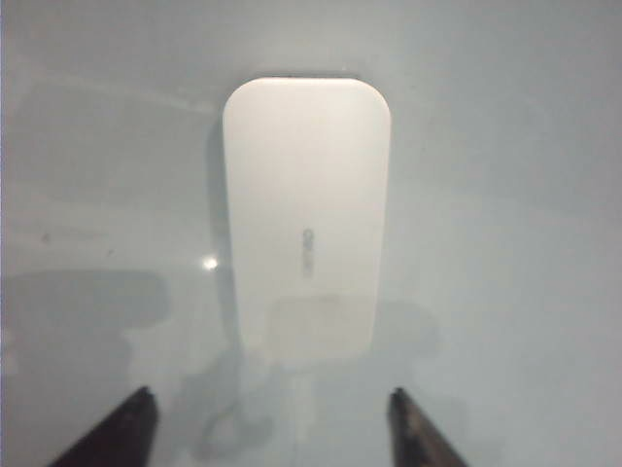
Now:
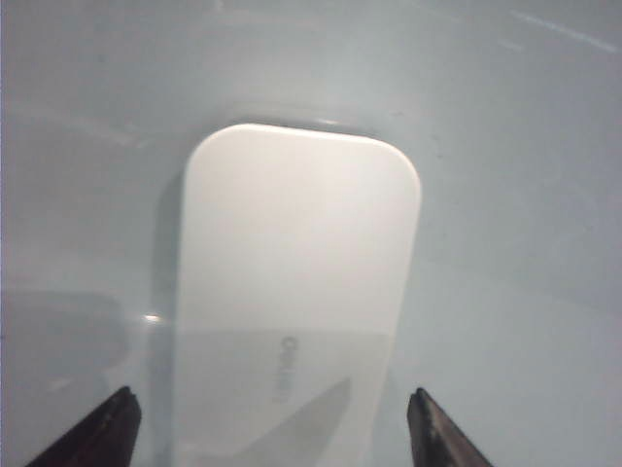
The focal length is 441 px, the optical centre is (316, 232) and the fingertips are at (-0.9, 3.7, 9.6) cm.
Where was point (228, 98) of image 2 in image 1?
[247, 58]
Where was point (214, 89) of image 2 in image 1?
[236, 54]
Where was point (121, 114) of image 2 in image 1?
[173, 84]
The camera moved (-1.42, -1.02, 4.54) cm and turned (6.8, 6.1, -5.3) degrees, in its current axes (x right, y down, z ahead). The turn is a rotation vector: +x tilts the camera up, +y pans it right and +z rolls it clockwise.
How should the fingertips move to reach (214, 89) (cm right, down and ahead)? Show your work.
Match in image 1: (236, 54)
Lens distortion: small
Without the rotation = (236, 54) rotated by (-6.8, -6.1, 5.3) degrees = (205, 100)
Parallax in y = 100 - 89 = 11 px
Pixels from centre = 100 - 232 = -132 px
Depth = (focal length * move down - pixels from centre * move ahead) / parallax = (441 * (-1.02) - (-132) * 4.54) / 11 = (-449.82 - (-599.28)) / 11 = 149.46 / 11 = 13.6 cm
Right of the camera = (x - centre x) * depth / focal length = (214 - 316) * 13.6 / 441 = -3.1 cm
Down from the camera = (y - centre y) * depth / focal length = (89 - 232) * 13.6 / 441 = -4.4 cm
From the fingertips = (right, down, depth) - fingertips = (-3.1, -4.4, 13.6) - (-0.9, 3.7, 9.6) = (-2.2, -8.1, 4.0) cm
Is that point where the fingertips would close? no
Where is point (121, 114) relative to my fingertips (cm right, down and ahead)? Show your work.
Match in image 1: (173, 84)
Lens distortion: small
Without the rotation = (173, 84) rotated by (-6.8, -6.1, 5.3) degrees = (137, 121)
Parallax in x = 137 - 121 = 16 px
Pixels from centre = 137 - 316 = -179 px
Depth = (focal length * move right - pixels from centre * move ahead) / parallax = (441 * (-1.42) - (-179) * 4.54) / 16 = (-626.22 - (-812.66)) / 16 = 186.44 / 16 = 11.7 cm
Right of the camera = (x - centre x) * depth / focal length = (121 - 316) * 11.7 / 441 = -5.2 cm
Down from the camera = (y - centre y) * depth / focal length = (114 - 232) * 11.7 / 441 = -3.1 cm
From the fingertips = (right, down, depth) - fingertips = (-5.2, -3.1, 11.7) - (-0.9, 3.7, 9.6) = (-4.3, -6.8, 2.1) cm
Is that point where the fingertips would close? no
